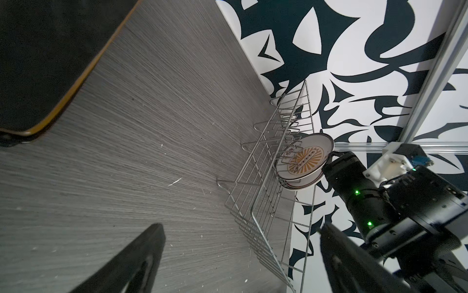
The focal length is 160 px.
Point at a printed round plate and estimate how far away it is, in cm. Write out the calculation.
Pixel: (304, 158)
Edges: (276, 165), (333, 148)
Apparent span = sqrt((333 - 276)**2 + (165 - 148)**2) = 59 px
Real span ~ 18.9 cm
Depth = focal length * real span / apparent span = 160 * 18.9 / 59 = 51.3 cm
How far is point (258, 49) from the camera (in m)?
0.455
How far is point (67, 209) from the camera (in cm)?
15.3
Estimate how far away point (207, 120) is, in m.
0.310
